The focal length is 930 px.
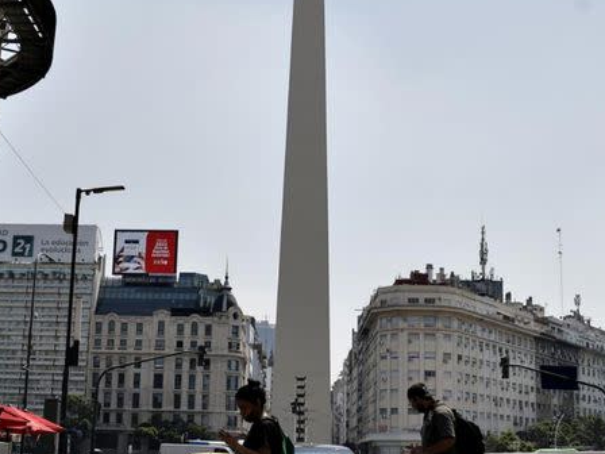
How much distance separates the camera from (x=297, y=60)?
49287 mm

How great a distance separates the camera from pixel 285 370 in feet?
169

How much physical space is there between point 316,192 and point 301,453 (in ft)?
115

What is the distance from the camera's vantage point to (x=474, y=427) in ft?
29.8

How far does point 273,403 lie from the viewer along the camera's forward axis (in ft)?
171

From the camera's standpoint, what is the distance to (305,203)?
49.5 meters

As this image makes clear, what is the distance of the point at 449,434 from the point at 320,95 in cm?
4170

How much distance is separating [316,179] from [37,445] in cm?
3919

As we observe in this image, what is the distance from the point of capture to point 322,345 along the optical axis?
5036 centimetres

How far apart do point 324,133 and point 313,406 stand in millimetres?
15840

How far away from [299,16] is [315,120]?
555 cm

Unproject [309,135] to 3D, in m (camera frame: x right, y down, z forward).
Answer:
(0.39, -4.79, 49.29)

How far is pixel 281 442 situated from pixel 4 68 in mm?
29036

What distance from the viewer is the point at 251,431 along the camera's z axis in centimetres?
710

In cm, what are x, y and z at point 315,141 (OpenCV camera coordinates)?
(67, -450, 4919)

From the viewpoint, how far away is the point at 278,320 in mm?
50796

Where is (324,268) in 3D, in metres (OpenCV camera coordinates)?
(1.18, 2.20, 49.56)

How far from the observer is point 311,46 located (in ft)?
161
